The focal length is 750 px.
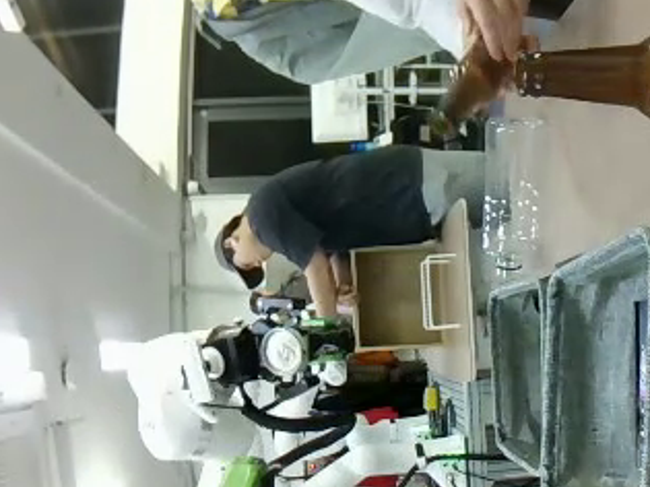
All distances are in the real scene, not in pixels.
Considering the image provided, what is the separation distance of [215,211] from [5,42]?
9.621 feet

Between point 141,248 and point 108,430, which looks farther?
point 141,248

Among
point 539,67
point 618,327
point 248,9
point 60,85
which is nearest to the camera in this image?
point 539,67

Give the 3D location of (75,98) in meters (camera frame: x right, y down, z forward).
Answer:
(-1.356, -0.771, 3.839)

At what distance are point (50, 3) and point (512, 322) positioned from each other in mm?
4932

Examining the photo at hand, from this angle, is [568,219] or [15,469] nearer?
[568,219]

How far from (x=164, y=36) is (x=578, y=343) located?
5570 mm

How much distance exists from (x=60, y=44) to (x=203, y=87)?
1.26 metres

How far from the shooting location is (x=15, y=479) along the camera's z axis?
2797mm

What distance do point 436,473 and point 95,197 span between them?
2.56m

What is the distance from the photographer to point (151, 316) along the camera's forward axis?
4.92 m

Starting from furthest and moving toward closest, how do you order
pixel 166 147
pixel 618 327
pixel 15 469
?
pixel 166 147 > pixel 15 469 > pixel 618 327

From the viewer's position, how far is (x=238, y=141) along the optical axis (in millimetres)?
5871

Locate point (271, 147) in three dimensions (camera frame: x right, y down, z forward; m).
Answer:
(-0.430, -0.748, 5.844)

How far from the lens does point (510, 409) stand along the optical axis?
3.339ft

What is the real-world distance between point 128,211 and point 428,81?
6.925ft

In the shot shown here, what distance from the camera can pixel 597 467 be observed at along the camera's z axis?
67.3 centimetres

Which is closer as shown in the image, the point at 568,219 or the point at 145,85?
the point at 568,219

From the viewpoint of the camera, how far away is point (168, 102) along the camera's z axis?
5.71 m

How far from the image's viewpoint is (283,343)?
3.086 feet

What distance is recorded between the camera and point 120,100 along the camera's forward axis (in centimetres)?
571.3

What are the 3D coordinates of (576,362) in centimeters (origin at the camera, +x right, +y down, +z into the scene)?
(24.8, 11.8, 70.6)

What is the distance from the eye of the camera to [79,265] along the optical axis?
12.456 feet
